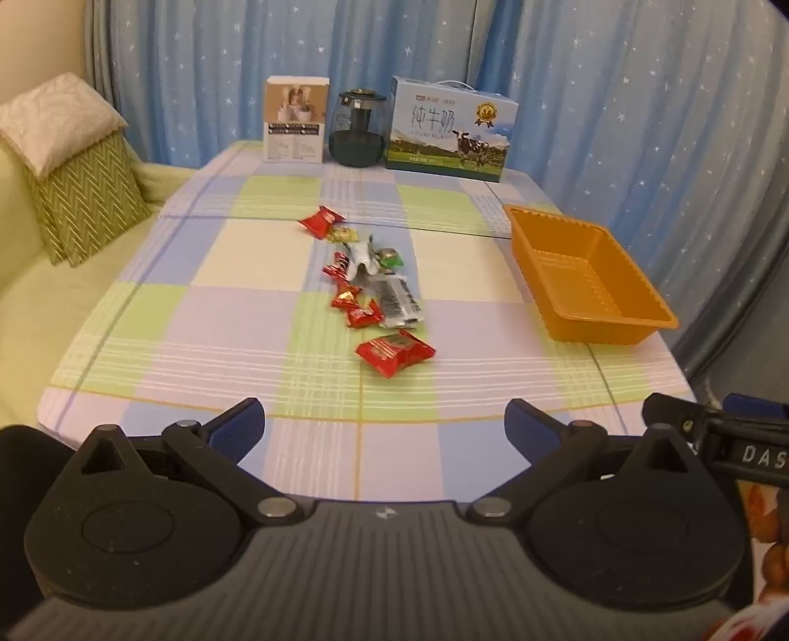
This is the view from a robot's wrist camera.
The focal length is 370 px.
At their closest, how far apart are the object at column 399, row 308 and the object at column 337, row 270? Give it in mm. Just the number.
29
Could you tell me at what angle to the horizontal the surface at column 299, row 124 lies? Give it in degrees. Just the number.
87
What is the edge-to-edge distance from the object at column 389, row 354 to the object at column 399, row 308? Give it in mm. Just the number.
10
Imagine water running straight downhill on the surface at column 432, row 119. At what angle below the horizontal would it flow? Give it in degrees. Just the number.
87
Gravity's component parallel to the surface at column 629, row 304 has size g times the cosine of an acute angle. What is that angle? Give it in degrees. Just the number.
15
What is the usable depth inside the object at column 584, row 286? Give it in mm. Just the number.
65
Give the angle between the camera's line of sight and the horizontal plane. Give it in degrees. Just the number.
43
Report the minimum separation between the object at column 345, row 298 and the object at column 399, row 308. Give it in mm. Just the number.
15
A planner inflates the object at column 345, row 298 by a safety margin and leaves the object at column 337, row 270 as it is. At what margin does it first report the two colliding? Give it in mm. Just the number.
16
